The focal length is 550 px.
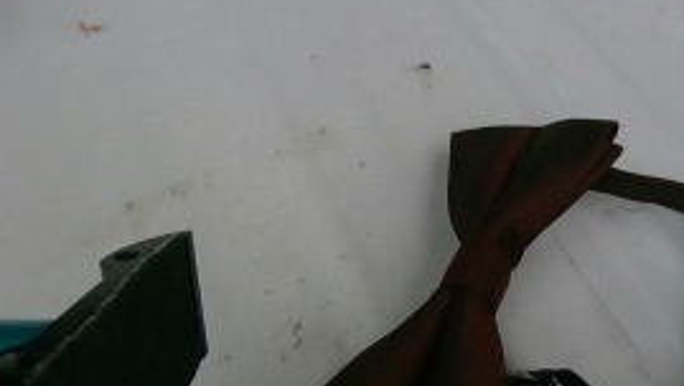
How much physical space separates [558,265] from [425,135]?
0.066 meters

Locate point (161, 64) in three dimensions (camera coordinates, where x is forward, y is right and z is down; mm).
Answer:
(227, -69, -50)

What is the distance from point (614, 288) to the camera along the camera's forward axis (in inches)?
6.48

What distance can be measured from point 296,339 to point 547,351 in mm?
75

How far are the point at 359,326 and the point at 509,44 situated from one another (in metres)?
0.132

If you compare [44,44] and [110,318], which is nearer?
[110,318]

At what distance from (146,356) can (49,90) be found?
179mm

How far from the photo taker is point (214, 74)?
0.222 m

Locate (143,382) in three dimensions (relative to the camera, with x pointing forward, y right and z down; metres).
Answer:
(0.076, -0.027, 0.026)

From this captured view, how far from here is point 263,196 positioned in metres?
0.191

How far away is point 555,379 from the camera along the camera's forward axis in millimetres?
148

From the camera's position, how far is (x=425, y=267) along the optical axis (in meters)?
0.173

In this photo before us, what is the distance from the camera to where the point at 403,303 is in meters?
0.167

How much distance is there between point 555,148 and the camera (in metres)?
0.166

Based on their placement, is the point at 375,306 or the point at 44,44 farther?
the point at 44,44

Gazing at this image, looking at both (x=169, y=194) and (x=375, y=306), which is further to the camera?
(x=169, y=194)

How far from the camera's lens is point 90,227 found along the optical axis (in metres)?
0.189

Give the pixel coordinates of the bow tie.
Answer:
(474, 331)
